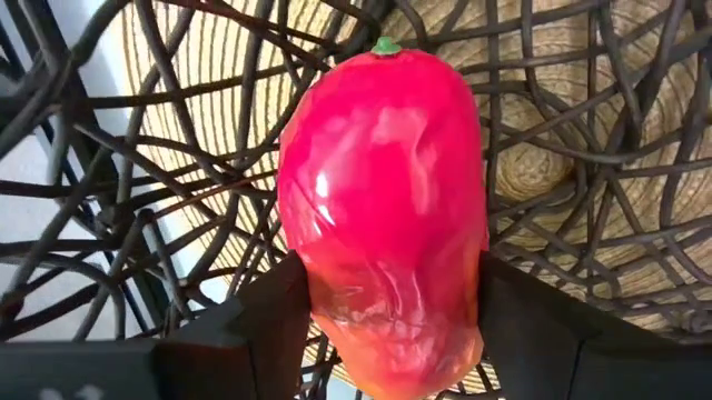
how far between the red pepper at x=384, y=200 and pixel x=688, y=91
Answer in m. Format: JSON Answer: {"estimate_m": 0.111}
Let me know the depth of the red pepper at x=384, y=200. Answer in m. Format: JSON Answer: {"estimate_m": 0.082}
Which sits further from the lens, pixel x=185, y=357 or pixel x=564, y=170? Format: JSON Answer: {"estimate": "pixel x=564, y=170"}
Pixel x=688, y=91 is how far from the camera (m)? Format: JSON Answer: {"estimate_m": 0.114}
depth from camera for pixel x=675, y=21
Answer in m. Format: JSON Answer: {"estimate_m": 0.104}
